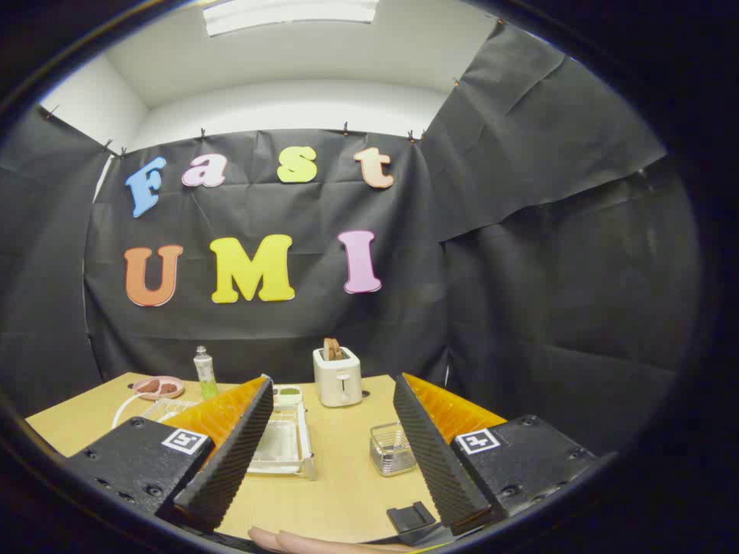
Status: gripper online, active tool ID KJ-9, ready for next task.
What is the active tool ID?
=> The active tool ID is KJ-9.
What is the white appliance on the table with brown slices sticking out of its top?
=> It is a toaster with bread in it.
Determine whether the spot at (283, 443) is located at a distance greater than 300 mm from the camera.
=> Yes
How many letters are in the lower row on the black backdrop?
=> There are three letters in the lower row.
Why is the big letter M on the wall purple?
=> It's yellow, not purple.
